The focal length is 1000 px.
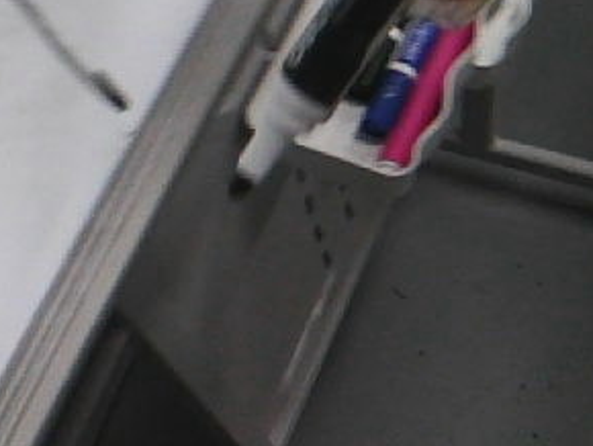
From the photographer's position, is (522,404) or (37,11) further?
(522,404)

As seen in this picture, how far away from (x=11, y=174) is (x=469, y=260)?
2.994ft

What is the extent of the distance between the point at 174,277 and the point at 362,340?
2.304ft

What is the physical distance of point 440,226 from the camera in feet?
3.86

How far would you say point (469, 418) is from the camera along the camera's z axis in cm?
107.0

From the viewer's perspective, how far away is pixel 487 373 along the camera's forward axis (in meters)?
1.09

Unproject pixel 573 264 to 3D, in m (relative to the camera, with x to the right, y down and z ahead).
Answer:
(0.302, 0.047, 1.130)

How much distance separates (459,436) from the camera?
106.2cm

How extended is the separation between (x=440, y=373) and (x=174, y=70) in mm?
831

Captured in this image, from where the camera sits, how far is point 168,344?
0.45 m

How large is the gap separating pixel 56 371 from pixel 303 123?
12.0cm

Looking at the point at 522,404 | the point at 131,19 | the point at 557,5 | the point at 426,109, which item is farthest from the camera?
the point at 557,5

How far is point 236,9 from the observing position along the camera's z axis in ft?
1.08

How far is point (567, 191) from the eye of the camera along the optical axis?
1.17 metres

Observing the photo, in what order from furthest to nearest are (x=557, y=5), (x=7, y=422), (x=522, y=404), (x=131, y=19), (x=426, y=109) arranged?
(x=557, y=5)
(x=522, y=404)
(x=426, y=109)
(x=131, y=19)
(x=7, y=422)

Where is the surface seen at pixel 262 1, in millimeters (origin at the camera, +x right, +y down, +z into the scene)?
(-11, -73, 335)

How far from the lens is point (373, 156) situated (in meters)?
0.47

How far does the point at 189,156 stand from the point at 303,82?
0.12 m

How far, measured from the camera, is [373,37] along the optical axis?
202 millimetres

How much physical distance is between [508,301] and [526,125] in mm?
216

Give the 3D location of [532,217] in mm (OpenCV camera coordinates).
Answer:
(265, -5, 1162)

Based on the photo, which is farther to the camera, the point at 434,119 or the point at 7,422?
the point at 434,119

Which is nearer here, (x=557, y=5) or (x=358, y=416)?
(x=358, y=416)
